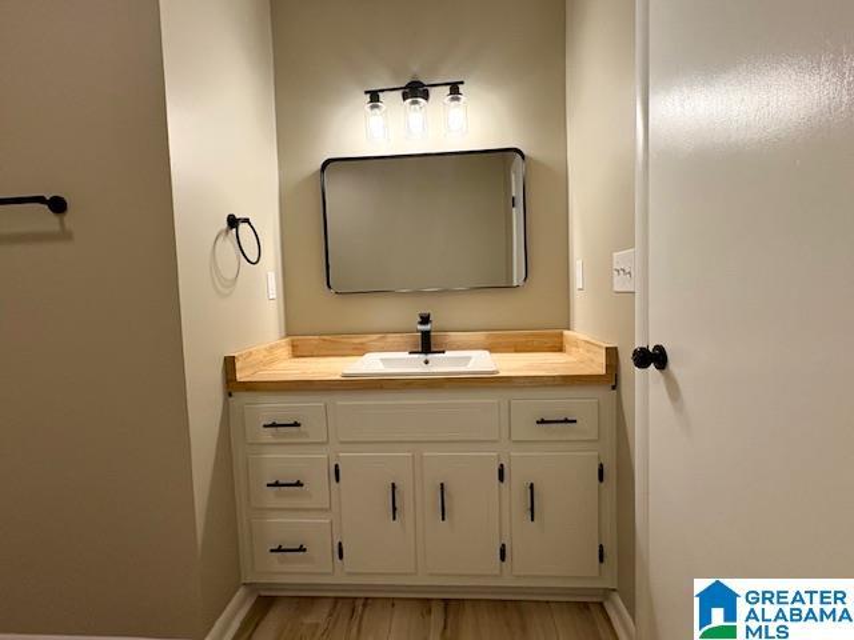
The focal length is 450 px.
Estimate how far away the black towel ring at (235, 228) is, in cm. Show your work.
Opposite edges: (232, 213), (258, 264)
Real span ≈ 21.4 cm
Apparent span = sqrt((258 - 232)^2 + (264 - 213)^2) = 57 px
Distance = focal length * real span / apparent span = 450 * 21.4 / 57 = 168.9 cm
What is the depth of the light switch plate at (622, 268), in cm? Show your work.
Opposite edges: (623, 249), (623, 293)
Real span ≈ 12.8 cm
Apparent span = 293 - 249 = 44 px
Distance = focal length * real span / apparent span = 450 * 12.8 / 44 = 130.9 cm
